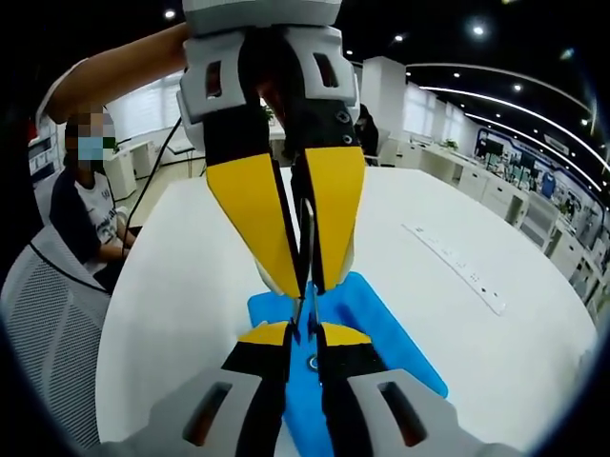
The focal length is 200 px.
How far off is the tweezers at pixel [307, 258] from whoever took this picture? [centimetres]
6.7 centimetres.
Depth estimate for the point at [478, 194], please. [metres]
1.683 metres.
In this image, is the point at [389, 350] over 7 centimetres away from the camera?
Yes.
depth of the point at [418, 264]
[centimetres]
30.6 centimetres.
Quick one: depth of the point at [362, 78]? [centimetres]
329.1 centimetres.
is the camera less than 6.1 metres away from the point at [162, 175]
Yes.
